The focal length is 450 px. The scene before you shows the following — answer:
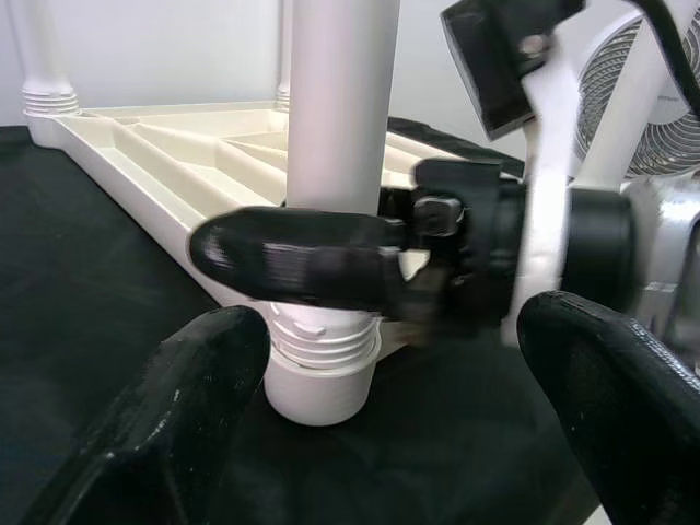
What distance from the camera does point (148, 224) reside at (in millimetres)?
294

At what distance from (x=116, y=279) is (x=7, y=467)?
0.118 m

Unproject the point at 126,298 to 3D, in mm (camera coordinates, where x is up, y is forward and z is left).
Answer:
(-18, 233, 120)

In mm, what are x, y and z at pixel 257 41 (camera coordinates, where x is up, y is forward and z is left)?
(289, 571, 125)

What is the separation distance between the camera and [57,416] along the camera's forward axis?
165mm

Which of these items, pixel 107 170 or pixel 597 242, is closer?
pixel 597 242

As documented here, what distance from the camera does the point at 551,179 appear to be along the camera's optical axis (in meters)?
0.122

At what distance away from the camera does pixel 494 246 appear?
12.4 centimetres

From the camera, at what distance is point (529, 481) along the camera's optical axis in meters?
0.184

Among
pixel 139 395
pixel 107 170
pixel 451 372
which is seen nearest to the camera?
pixel 139 395

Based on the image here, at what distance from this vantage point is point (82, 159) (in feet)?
1.207

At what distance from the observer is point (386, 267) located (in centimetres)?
11.5

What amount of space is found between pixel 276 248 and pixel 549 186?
77mm

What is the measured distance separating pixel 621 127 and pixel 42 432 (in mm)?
442

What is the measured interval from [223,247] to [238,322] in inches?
1.35

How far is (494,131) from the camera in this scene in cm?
13.7

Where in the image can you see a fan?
(669, 144)

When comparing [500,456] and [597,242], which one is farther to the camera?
[500,456]
